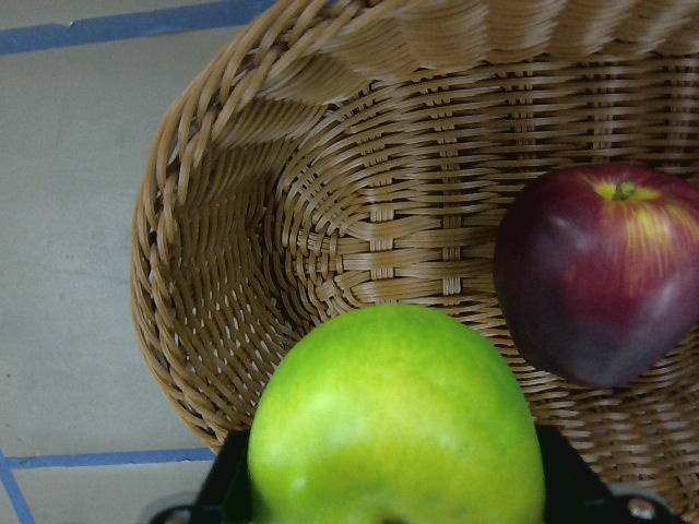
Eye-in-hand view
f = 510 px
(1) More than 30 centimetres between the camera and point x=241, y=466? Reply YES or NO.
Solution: NO
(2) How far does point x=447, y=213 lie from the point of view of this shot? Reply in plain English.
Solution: Around 23.8 centimetres.
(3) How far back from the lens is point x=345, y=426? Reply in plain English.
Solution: 12.0 centimetres from the camera.
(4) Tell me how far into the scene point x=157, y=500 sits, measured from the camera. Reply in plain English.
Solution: Its depth is about 32.6 centimetres.
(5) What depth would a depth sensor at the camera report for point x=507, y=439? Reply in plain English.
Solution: About 12.2 centimetres from the camera.
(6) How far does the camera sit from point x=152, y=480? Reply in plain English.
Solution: Point x=152, y=480 sits about 32.0 centimetres away.
